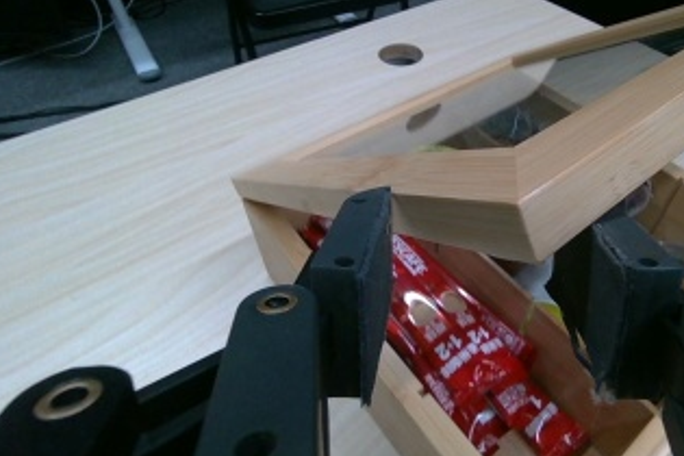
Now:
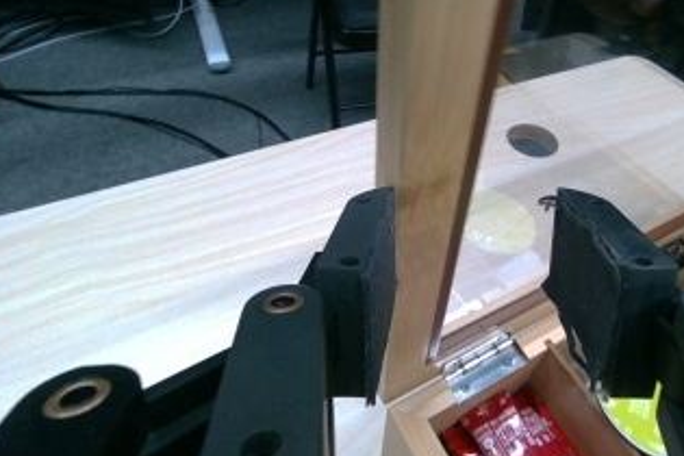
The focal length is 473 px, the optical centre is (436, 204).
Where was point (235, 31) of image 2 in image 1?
[160, 40]
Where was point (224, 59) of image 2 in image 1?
[153, 68]
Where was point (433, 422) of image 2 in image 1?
[279, 207]
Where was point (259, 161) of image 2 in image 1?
[161, 99]
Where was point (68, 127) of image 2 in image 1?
hidden
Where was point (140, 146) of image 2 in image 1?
hidden
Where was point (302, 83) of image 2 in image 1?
hidden
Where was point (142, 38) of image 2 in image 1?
[66, 59]
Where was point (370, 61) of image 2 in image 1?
hidden
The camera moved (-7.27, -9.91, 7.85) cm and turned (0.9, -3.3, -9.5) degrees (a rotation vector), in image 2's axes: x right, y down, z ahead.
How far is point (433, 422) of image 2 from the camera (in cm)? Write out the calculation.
Match in image 1: (279, 207)
Lens distortion: small
Without the rotation = (279, 207) rotated by (-0.9, 3.3, 9.5) degrees = (310, 191)
Shift in y = 191 - 422 = -231 px
Pixels from centre = 191 - 204 = -13 px
Depth = (focal length * move down - pixels from centre * move ahead) / shift = (473 * (-9.91) - (-13) * 7.85) / (-231) = (-4687.43 - (-102.05)) / (-231) = -4585.38 / (-231) = 19.9 cm
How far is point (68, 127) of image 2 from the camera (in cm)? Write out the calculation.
Match in image 1: hidden, so can't triangulate
Depth ≈ 127.6 cm
